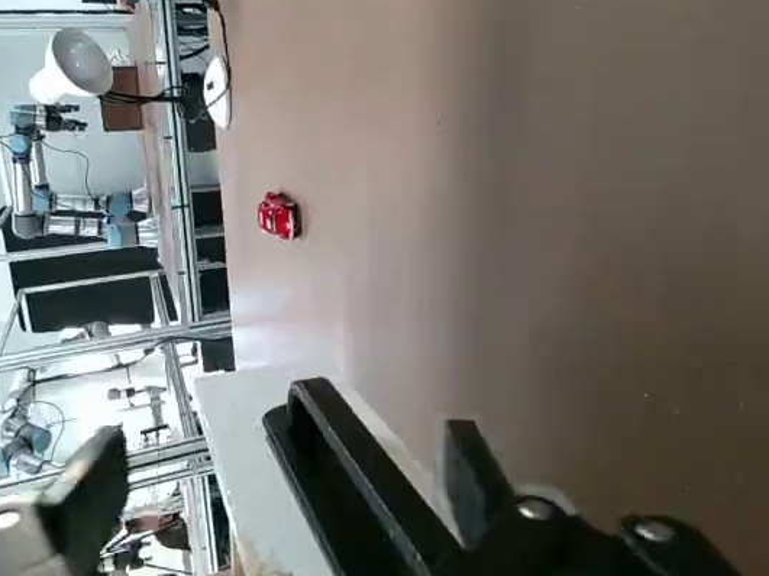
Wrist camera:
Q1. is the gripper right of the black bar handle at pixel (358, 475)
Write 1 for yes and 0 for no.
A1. 0

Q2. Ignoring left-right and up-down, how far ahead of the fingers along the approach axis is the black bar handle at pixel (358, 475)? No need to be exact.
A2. Close to 2 centimetres.

